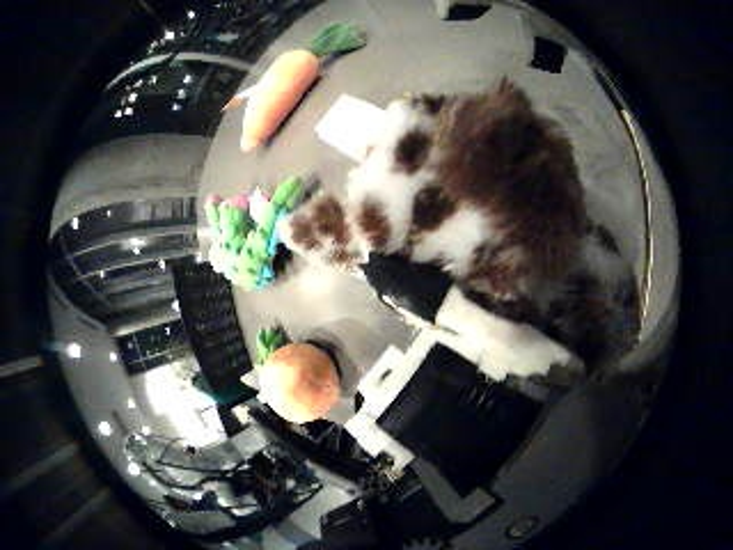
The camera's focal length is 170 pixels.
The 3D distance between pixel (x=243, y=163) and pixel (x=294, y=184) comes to 25cm.
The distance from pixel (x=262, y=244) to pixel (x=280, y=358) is 12cm.
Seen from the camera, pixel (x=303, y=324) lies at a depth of 21cm.
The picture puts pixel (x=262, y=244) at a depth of 16cm.
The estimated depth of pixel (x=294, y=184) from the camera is 14cm.
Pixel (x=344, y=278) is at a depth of 16cm.
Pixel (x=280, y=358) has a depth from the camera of 15cm.
